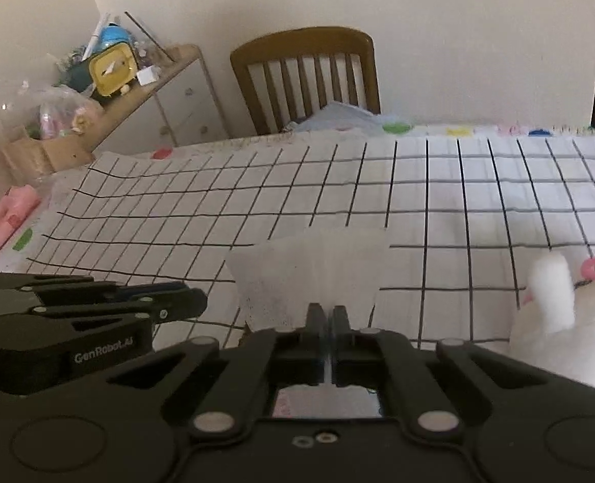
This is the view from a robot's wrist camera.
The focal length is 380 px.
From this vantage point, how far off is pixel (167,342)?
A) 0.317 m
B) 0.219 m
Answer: A) 0.317 m
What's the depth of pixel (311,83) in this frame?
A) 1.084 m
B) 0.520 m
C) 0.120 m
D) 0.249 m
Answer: A) 1.084 m
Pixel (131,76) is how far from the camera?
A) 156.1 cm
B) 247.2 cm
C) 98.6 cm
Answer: C) 98.6 cm
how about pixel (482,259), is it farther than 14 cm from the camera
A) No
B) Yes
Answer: B) Yes
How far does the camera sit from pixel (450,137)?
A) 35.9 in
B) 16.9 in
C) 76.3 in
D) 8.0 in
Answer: B) 16.9 in
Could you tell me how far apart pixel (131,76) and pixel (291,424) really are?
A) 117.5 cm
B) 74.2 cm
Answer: A) 117.5 cm
